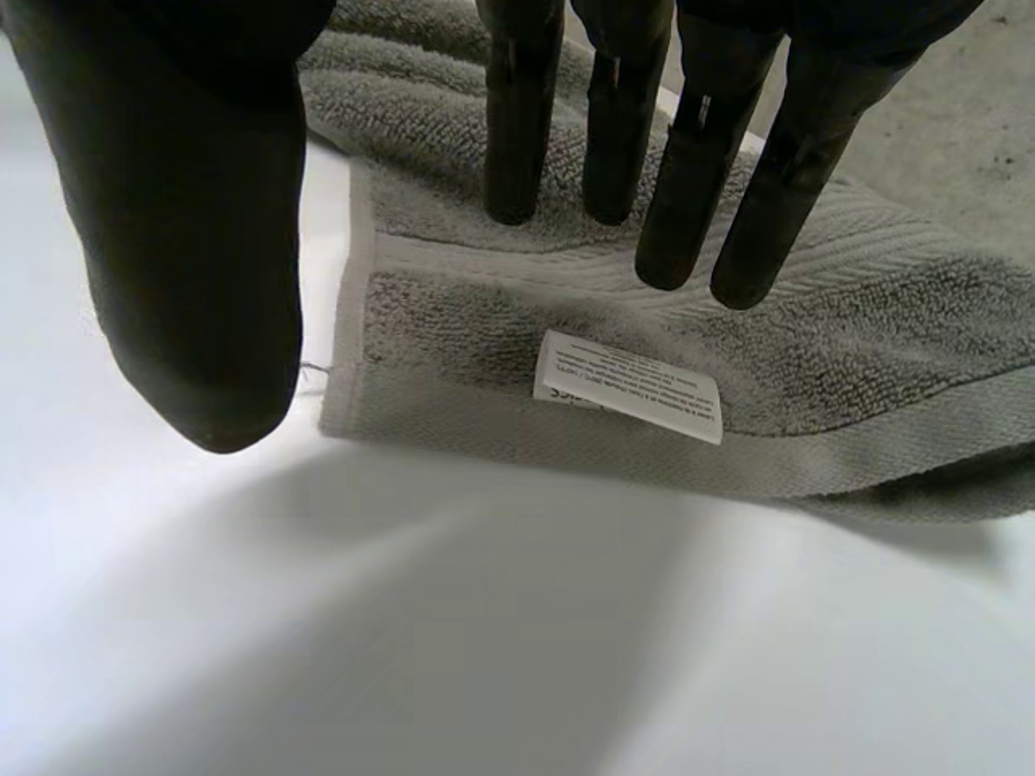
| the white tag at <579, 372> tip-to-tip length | 4.7 centimetres |
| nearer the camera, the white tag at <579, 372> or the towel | the white tag |
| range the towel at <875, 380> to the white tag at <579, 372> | 9.0 centimetres |
